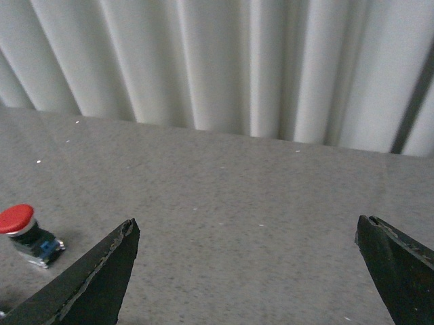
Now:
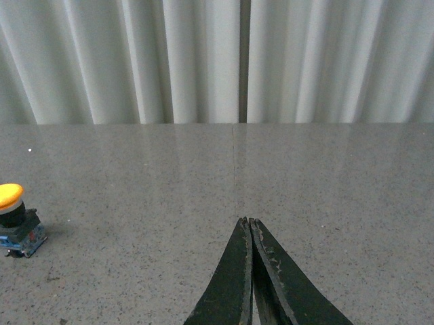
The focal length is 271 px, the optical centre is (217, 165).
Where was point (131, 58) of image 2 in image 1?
[251, 63]
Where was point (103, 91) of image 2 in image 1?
[211, 99]
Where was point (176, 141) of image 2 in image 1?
[301, 187]
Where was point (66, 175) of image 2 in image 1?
[164, 229]
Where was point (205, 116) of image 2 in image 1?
[337, 139]
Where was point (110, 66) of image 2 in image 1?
[223, 69]
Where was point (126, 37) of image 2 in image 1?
[248, 33]
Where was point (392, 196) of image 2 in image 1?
out of view
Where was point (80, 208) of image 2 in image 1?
[178, 304]
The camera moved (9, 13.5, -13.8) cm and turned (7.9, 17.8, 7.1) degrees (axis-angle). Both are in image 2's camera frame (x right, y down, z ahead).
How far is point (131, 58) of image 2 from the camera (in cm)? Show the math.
Same point in image 1: (251, 63)
Lens distortion: small
With the camera's turn undone = (251, 63) rotated by (-7.9, -17.8, -7.1) degrees = (156, 105)
Parallax in y = 105 - 58 = 47 px
Pixels from centre = 105 - 165 = -60 px
Depth = (focal length * move down - pixels from centre * move ahead) / parallax = (271 * 13.5 - (-60) * (-13.8)) / 47 = (3658.5 - 828) / 47 = 2830.5 / 47 = 60.2 cm
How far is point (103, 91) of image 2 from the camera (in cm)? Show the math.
Same point in image 1: (211, 99)
Lens distortion: small
With the camera's turn undone = (211, 99) rotated by (-7.9, -17.8, -7.1) degrees = (118, 142)
Parallax in y = 142 - 91 = 51 px
Pixels from centre = 142 - 165 = -23 px
Depth = (focal length * move down - pixels from centre * move ahead) / parallax = (271 * 13.5 - (-23) * (-13.8)) / 51 = (3658.5 - 317.4) / 51 = 3341.1 / 51 = 65.5 cm
